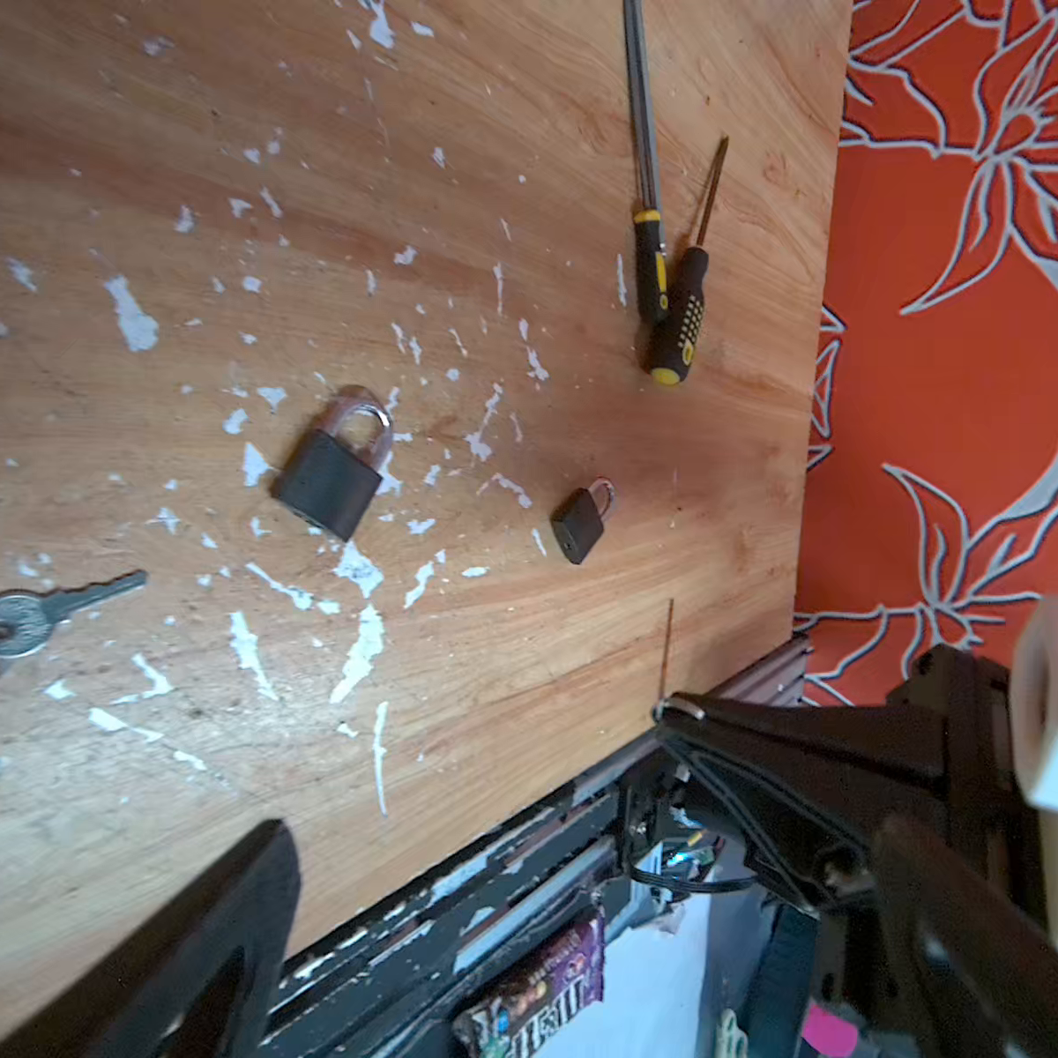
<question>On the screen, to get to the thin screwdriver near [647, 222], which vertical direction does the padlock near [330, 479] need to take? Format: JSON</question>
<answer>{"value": "up"}</answer>
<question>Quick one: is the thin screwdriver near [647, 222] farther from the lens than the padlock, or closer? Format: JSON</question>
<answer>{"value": "farther"}</answer>
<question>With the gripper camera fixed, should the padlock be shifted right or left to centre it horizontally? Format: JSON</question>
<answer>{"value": "right"}</answer>
